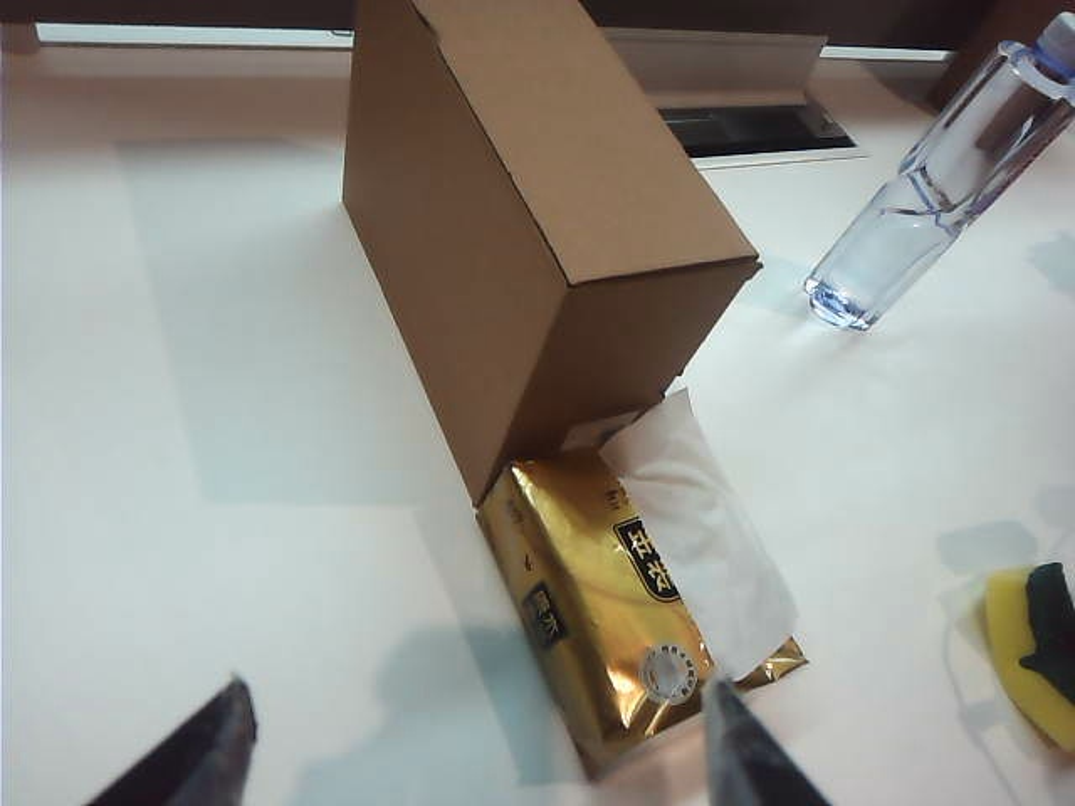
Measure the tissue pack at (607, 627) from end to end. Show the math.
Physical size ≈ 12.9 cm
Endpoints: (524, 460), (659, 731)
Apparent size = √((659 − 524)² + (731 − 460)²) = 303 px
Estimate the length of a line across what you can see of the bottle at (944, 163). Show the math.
Physical size ≈ 6.1 cm
Endpoints: (919, 141), (990, 203)
Apparent size = √((990 − 919)² + (203 − 141)²) = 94 px
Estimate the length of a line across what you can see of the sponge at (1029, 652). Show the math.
Physical size ≈ 8.6 cm
Endpoints: (1027, 569), (1032, 721)
Apparent size = √((1032 − 1027)² + (721 − 569)²) = 152 px
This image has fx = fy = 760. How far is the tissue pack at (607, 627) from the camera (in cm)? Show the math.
Distance = focal length × physical size ÷ apparent size = 760 × 12.9 ÷ 303 = 32.4 cm
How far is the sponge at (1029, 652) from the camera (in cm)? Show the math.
Distance = focal length × physical size ÷ apparent size = 760 × 8.6 ÷ 152 = 43.0 cm
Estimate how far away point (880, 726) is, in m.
0.401
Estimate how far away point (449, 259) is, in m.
0.359
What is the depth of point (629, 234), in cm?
28.9
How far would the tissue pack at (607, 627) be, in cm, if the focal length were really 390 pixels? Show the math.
Distance = focal length × physical size ÷ apparent size = 390 × 12.9 ÷ 303 = 16.6 cm
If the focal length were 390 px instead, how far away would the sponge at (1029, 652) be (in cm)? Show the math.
Distance = focal length × physical size ÷ apparent size = 390 × 8.6 ÷ 152 = 22.1 cm
